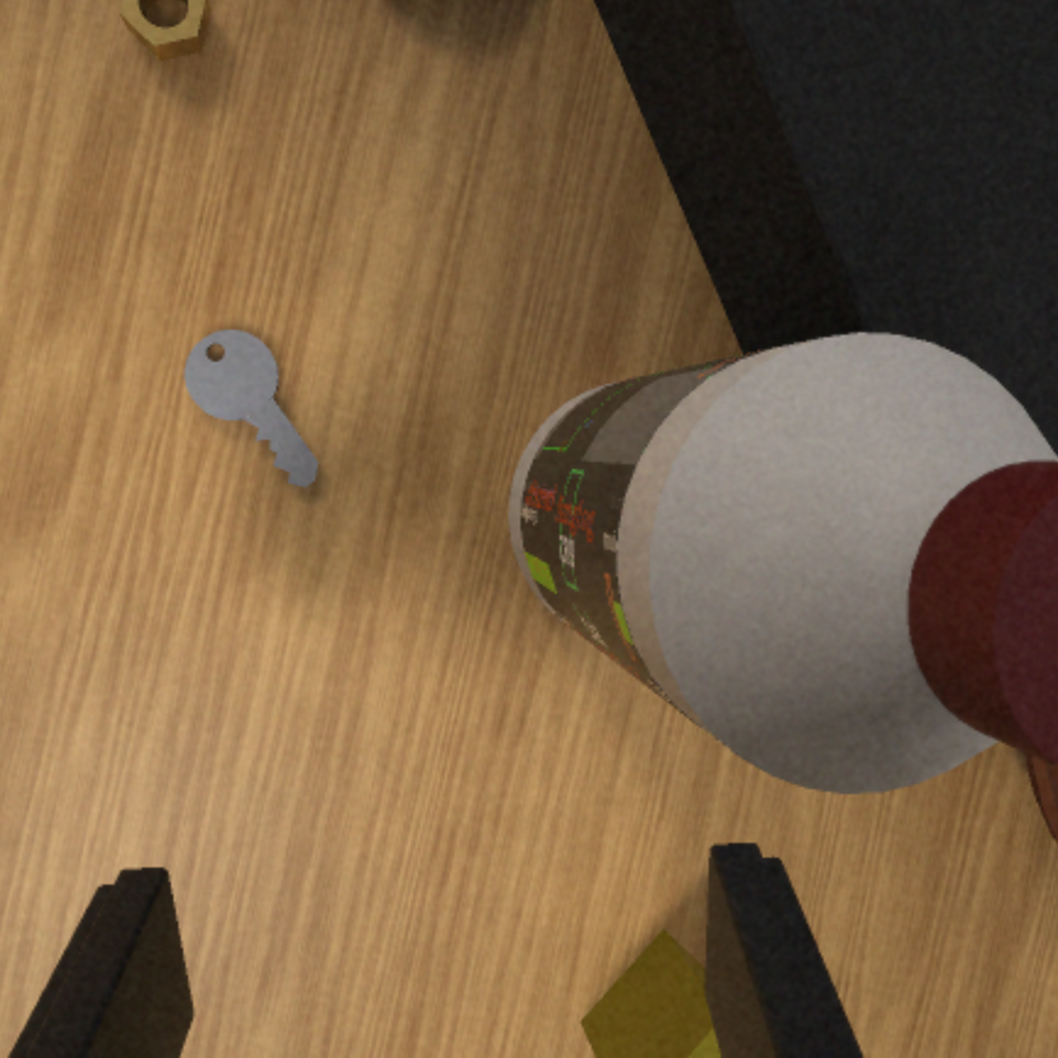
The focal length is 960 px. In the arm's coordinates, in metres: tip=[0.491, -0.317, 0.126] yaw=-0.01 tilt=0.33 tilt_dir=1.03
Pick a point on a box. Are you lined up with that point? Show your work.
Box: at (956, 123)
Spot straight below the gripper: (395, 721)
Gap right in the picture ≈ 0.109 m
Gap up in the picture ≈ 0.122 m
Picture right, in the arm's axes = (cos(yaw), sin(yaw)) = (cos(-0.01), sin(-0.01)) = (1.000, -0.010)
Picture up, in the arm's axes = (-sin(yaw), cos(yaw)) = (0.010, 1.000)
Move = gap right × picture right + gap up × picture up = 0.109 × (1.000, -0.010) + 0.122 × (0.010, 1.000) = (0.110, 0.121) m
Goal = tip + move = (0.491, -0.317) + (0.110, 0.121) = (0.601, -0.196) m
Distance to move = √(0.110² + 0.121²) = 0.164 m
Lined up (within 0.02 m)? 0.164 ≥ 0.02, so no
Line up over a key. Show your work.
Key: at (248, 397)
Spot straight below the gripper: (395, 721)
Gap right in the picture ≈ -0.030 m
Gap up in the picture ≈ 0.077 m
Picture right, in the arm's axes = (cos(yaw), sin(yaw)) = (cos(-0.01), sin(-0.01)) = (1.000, -0.010)
Picture up, in the arm's axes = (-sin(yaw), cos(yaw)) = (0.010, 1.000)
Move = gap right × picture right + gap up × picture up = -0.030 × (1.000, -0.010) + 0.077 × (0.010, 1.000) = (-0.029, 0.077) m
Goal = tip + move = (0.491, -0.317) + (-0.029, 0.077) = (0.462, -0.240) m
Distance to move = √((-0.029)² + 0.077²) = 0.082 m
Lined up before moving (within 0.02 m)? 0.082 ≥ 0.02, so no
